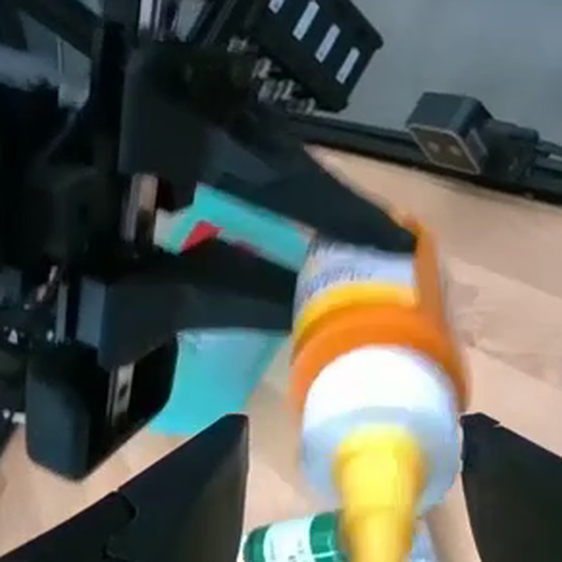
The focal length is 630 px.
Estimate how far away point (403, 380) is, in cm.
11.4
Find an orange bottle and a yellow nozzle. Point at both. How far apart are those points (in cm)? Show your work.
Orange bottle: at (380, 378), depth ≈ 11.4 cm
Yellow nozzle: at (380, 460), depth ≈ 10.4 cm
Offset in the image plane ≈ 1.3 cm
Depth offset = 11.4 − 10.4 = 1.0 cm
Total distance = √(offset in the image plane² + depth offset²) = √(1.3² + 1.0²) = 1.6 cm
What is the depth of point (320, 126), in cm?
55.1
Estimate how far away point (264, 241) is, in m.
0.52
